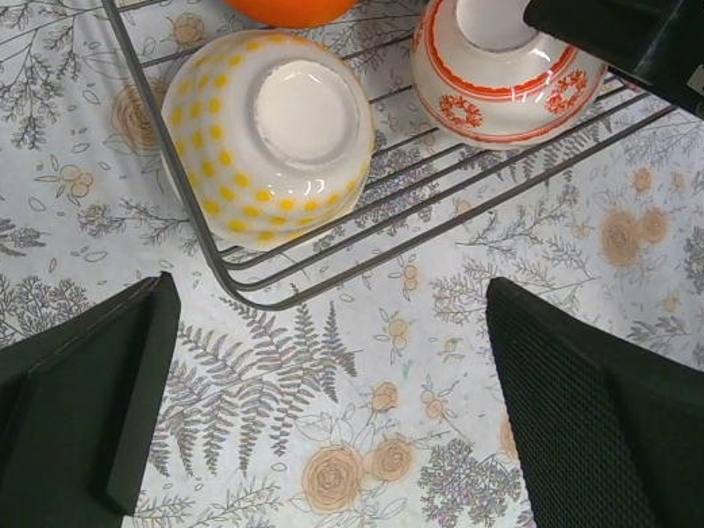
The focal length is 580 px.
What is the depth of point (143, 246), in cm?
31.4
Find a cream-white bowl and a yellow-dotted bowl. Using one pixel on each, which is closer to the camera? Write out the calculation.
Cream-white bowl: at (507, 83), depth ≈ 29.9 cm
Yellow-dotted bowl: at (268, 106), depth ≈ 26.7 cm
Depths: 26.7 < 29.9
Closer: yellow-dotted bowl
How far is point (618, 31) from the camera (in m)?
0.245
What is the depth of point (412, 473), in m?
0.371
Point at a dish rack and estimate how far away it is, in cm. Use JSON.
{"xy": [454, 173], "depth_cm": 40.0}
